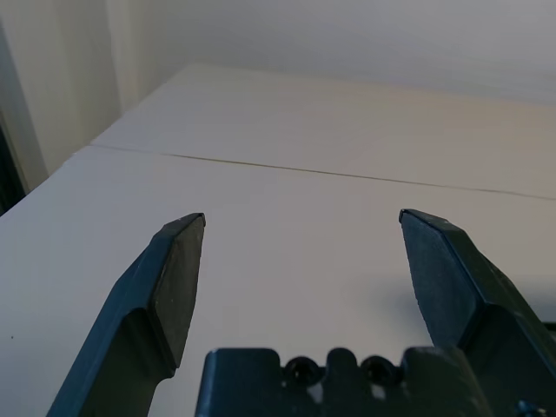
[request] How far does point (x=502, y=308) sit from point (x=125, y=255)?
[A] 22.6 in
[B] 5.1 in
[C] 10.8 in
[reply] C
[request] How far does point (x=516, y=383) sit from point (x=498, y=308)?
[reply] 0.6 in
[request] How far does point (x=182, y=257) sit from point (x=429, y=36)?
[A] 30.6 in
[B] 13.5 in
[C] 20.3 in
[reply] A
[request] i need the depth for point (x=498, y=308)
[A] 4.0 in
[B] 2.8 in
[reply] B
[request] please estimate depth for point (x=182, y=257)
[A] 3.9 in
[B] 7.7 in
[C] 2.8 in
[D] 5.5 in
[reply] A
